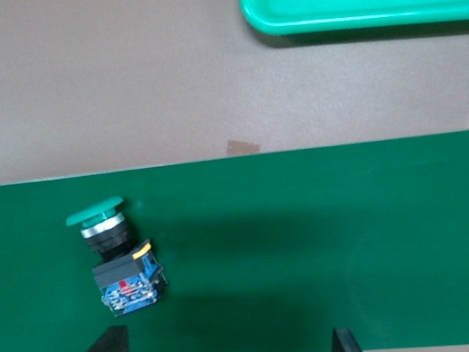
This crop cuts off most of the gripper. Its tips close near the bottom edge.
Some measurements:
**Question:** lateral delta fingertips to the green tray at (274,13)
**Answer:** Right by 0.027 m.

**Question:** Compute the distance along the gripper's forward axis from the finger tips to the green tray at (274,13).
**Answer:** 0.138 m.

